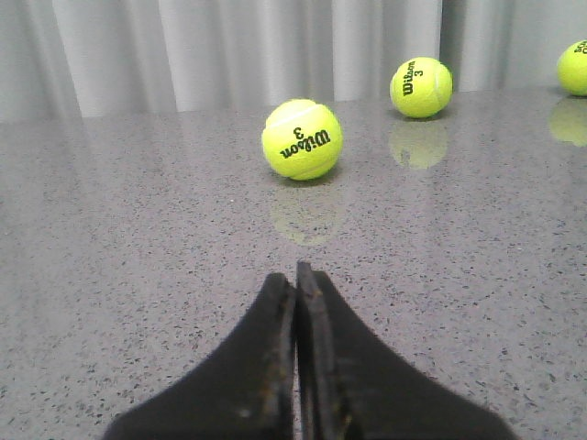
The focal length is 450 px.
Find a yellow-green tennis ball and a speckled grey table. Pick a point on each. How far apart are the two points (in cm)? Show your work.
Yellow-green tennis ball: pixel (302, 137), depth ≈ 34.6 cm
Speckled grey table: pixel (120, 276), depth ≈ 27.1 cm
Gap across the image ≈ 14.4 cm
Depth gap = 34.6 − 27.1 = 7.5 cm
Distance = √(gap across the image² + depth gap²) = √(14.4² + 7.5²) = 16.2 cm
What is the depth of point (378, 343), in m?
0.08
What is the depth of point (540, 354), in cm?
19.5
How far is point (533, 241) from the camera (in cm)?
27.3
